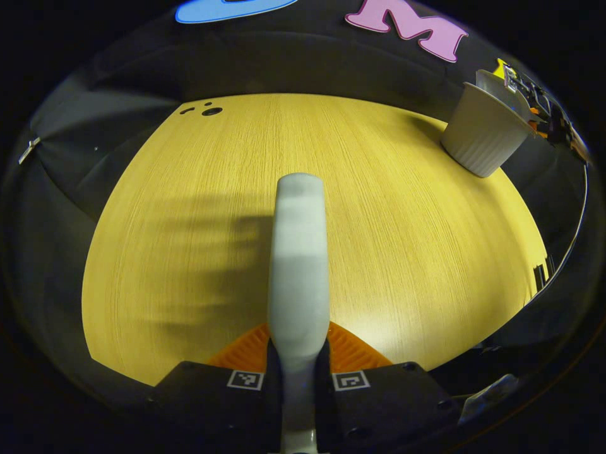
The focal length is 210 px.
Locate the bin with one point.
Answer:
(482,135)

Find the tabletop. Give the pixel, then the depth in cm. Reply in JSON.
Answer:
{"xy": [397, 221], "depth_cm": 27.2}

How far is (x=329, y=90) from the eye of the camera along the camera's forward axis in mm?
496

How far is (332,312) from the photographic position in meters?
0.197

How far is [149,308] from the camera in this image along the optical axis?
0.168 m

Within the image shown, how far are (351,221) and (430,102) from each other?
69.1cm

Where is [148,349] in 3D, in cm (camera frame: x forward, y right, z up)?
(13.9, -17.9, -16.1)

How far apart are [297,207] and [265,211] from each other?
12.7cm

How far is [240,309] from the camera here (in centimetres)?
18.8

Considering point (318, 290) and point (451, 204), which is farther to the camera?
point (451, 204)

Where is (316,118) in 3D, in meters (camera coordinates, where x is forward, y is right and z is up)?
(0.411, 0.034, 0.288)

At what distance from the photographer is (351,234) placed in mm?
252

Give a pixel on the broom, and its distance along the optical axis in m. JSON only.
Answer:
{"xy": [299, 252], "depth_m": 0.122}

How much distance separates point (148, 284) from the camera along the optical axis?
183 millimetres

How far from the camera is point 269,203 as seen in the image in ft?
0.866

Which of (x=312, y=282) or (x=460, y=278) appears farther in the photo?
(x=460, y=278)

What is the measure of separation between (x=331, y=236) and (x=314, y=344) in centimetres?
16.6

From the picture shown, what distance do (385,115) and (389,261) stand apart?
0.522 m

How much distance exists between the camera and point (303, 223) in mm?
132

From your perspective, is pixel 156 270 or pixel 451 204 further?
pixel 451 204
